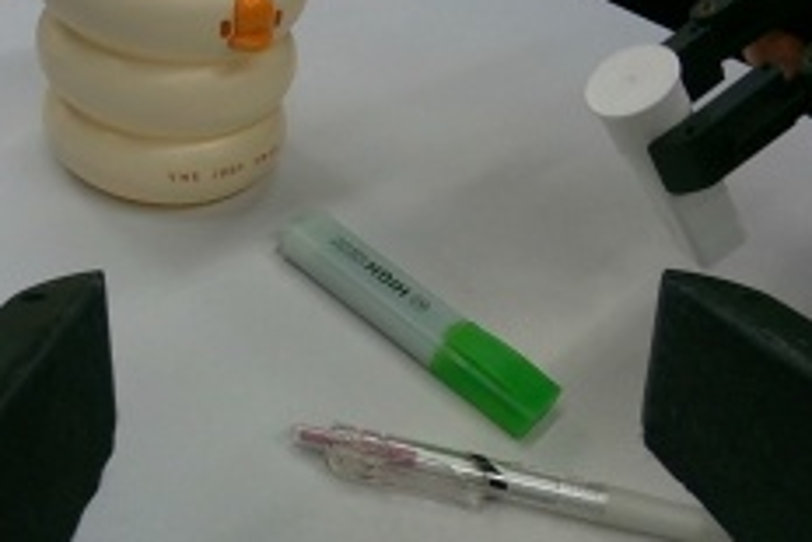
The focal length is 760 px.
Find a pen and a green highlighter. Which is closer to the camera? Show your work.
Pen: pixel (467, 480), depth ≈ 23.2 cm
Green highlighter: pixel (463, 354), depth ≈ 26.0 cm
Comparison: 23.2 < 26.0
Closer to the camera: pen
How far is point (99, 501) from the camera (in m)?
0.213
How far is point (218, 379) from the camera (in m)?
0.253
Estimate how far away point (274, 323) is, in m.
0.276
